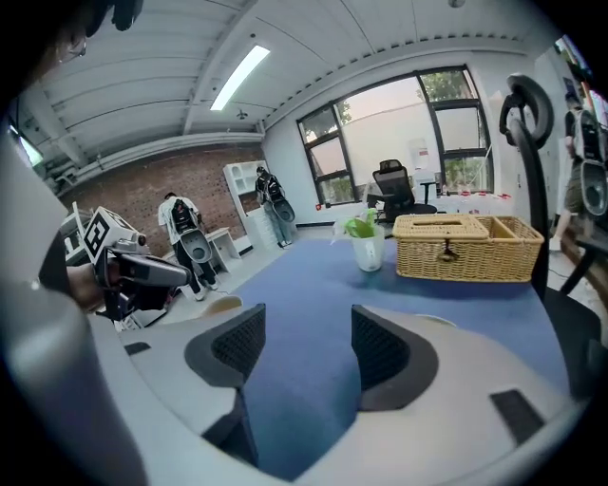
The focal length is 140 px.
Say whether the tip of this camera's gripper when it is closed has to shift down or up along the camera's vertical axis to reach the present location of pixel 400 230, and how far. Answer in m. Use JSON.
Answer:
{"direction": "up", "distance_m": 0.070}

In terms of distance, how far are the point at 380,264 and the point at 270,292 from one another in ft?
0.933

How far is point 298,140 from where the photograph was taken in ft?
9.652

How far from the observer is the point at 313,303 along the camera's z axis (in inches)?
11.21

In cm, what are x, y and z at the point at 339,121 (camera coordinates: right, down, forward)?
(66.0, -236.9, 238.5)

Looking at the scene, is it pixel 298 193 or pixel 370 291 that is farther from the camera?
pixel 298 193

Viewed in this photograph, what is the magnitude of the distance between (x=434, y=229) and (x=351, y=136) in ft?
10.090

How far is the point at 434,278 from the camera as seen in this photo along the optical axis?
224 millimetres

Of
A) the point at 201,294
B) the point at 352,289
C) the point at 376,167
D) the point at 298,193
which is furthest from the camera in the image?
the point at 298,193

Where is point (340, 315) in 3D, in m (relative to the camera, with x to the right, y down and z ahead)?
(0.061, 0.139, 0.238)

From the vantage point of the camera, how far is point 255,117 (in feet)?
8.649

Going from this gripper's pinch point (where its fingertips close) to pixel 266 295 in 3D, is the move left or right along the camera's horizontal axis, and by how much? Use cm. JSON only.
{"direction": "left", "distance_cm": 9.7}

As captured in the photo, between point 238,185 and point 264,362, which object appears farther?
point 238,185

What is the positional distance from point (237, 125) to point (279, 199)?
7.410 ft

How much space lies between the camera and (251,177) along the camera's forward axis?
301.1cm

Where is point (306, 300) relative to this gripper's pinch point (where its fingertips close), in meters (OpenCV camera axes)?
(0.006, 0.082, 0.191)

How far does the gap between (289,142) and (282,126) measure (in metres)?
0.468

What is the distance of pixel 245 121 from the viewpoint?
2.680m

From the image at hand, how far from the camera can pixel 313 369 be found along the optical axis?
0.160m

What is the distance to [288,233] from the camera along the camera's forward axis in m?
2.848

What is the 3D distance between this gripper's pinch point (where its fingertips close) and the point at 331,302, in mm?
193

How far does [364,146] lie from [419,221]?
113.43 inches

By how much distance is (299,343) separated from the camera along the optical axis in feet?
0.677

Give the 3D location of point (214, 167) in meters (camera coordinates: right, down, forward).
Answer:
(-2.020, -1.558, 2.612)

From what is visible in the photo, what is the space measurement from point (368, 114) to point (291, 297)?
3226mm

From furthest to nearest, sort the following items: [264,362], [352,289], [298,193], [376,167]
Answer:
[298,193]
[376,167]
[352,289]
[264,362]

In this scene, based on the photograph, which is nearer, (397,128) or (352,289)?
(352,289)
